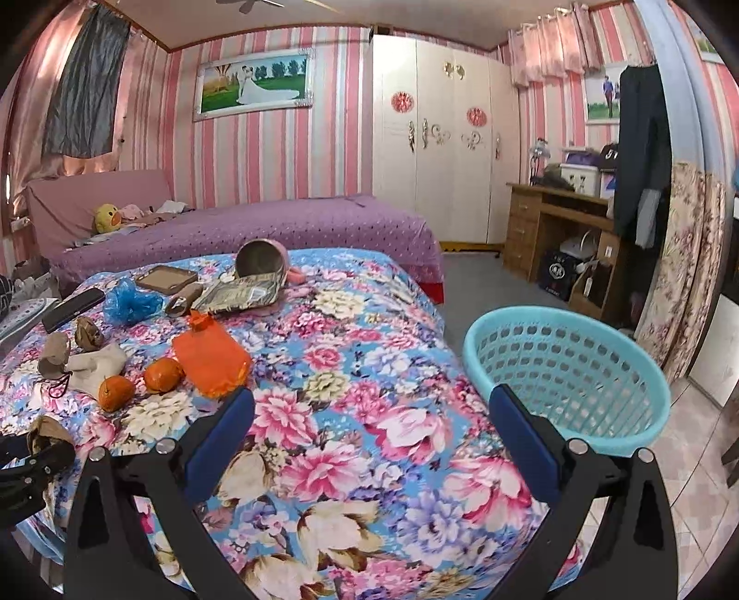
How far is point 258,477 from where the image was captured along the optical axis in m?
0.142

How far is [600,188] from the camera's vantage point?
1382mm

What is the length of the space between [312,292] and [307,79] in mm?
3048

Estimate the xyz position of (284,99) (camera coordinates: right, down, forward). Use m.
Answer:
(-0.891, -2.123, 2.303)

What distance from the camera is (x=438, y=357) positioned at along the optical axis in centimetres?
25.2

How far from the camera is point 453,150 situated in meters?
2.281

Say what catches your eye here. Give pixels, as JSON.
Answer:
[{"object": "turquoise basket", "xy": [638, 406]}]

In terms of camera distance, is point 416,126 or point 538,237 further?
point 416,126

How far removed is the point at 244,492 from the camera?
13.0 cm

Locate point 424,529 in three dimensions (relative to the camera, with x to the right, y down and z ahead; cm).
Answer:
(2.9, 12.0, 11.4)

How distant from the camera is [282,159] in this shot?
259.3cm

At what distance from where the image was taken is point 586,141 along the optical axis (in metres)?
1.531

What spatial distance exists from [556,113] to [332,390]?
294.6 cm

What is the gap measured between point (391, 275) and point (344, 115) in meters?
2.825

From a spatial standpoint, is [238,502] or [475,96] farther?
[475,96]

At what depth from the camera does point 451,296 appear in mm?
1677

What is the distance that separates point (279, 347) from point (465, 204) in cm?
264.1

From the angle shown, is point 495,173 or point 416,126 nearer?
point 416,126
